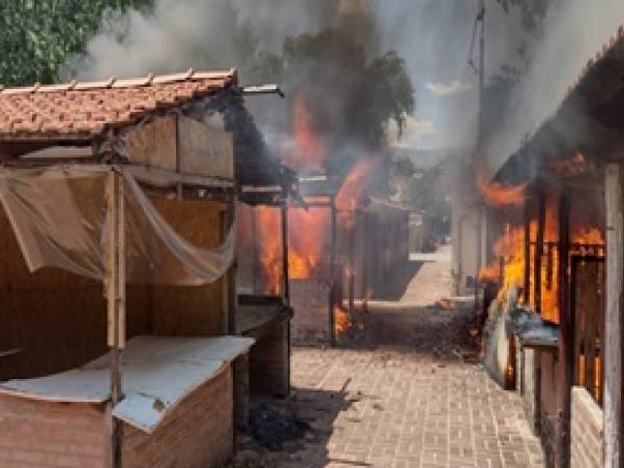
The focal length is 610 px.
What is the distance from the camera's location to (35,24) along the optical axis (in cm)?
1603

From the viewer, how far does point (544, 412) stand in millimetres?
8927

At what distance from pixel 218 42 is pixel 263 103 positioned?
12.9ft

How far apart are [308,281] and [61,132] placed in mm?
11461

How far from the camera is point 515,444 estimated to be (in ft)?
29.9

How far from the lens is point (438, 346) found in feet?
52.5

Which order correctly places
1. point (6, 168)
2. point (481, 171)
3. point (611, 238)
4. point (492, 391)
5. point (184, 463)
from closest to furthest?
1. point (611, 238)
2. point (6, 168)
3. point (184, 463)
4. point (492, 391)
5. point (481, 171)

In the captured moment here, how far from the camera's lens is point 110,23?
62.2 ft

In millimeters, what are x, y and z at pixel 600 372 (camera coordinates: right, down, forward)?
(2916, 1396, 6185)

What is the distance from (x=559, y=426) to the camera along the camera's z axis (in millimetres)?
6830

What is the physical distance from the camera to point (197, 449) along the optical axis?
25.1 ft

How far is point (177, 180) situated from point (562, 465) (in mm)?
5561

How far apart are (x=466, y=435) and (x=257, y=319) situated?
13.1 ft

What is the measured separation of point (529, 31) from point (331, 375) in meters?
20.2

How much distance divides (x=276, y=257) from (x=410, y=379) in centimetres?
893

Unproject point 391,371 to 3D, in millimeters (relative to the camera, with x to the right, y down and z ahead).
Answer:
(1769, 3049, 13510)

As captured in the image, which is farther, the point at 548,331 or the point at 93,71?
the point at 93,71

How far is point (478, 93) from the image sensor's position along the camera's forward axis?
32008 millimetres

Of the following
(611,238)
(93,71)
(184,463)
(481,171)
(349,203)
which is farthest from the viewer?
(481,171)

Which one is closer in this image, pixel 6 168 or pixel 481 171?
pixel 6 168

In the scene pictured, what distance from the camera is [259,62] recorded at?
33.5 m

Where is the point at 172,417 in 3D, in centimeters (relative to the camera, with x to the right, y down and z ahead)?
(-163, 214, 702)

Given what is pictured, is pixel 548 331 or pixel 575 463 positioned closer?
pixel 575 463
